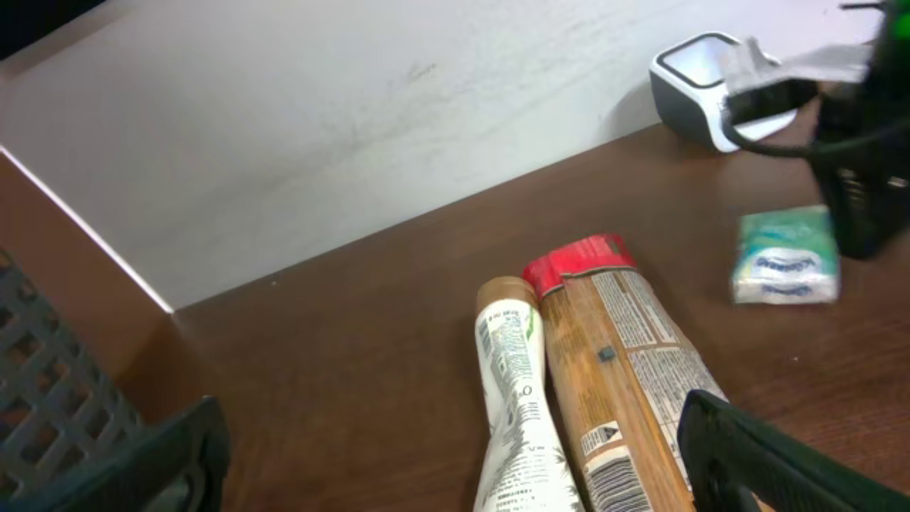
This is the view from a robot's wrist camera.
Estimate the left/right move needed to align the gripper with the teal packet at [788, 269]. 20.0 cm to the right to line up with the teal packet at [788, 269].
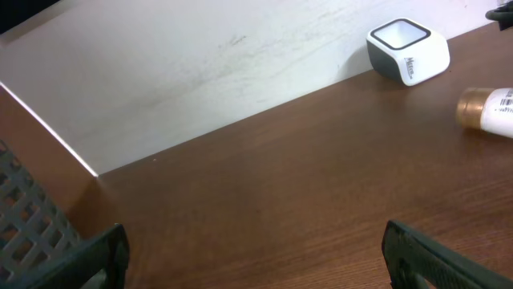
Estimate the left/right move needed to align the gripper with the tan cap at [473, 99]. 25.3 cm to the right to line up with the tan cap at [473, 99].
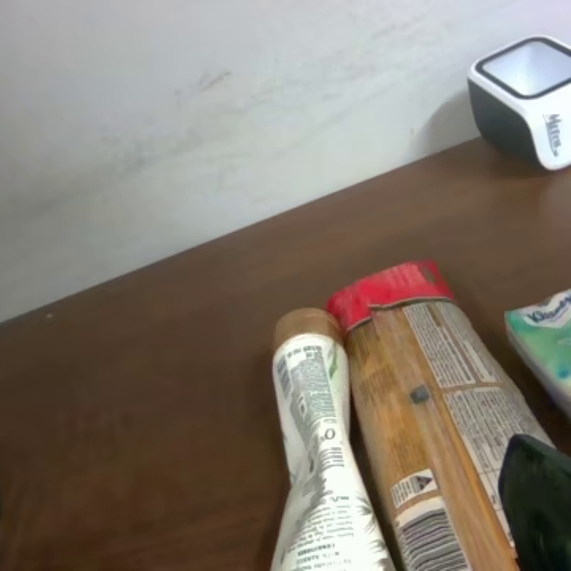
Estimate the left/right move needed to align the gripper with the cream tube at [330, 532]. 3.4 cm to the right to line up with the cream tube at [330, 532].
